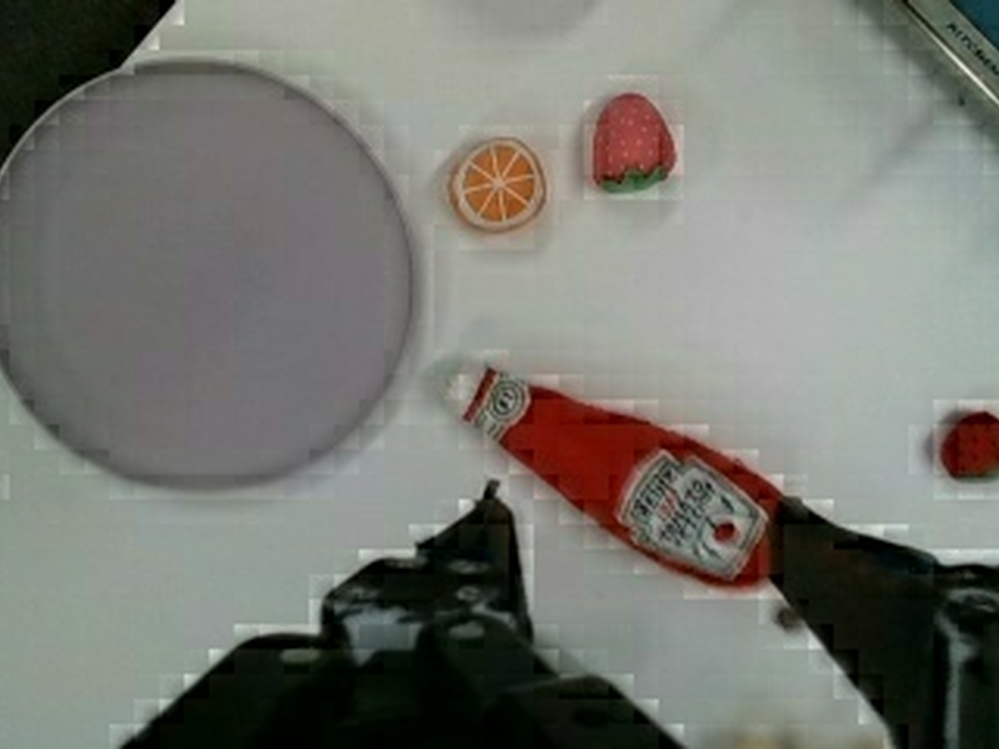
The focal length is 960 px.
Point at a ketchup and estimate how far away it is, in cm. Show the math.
Pixel: (679, 500)
Endpoints: (591, 517), (638, 418)
Apparent span = √((638 − 591)² + (517 − 418)²) = 110 px
Real span ≈ 6.0 cm
Distance = focal length × real span / apparent span = 960 × 6.0 / 110 = 52.4 cm
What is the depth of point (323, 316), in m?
0.521
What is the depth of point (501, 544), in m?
0.140
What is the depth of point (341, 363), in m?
0.524
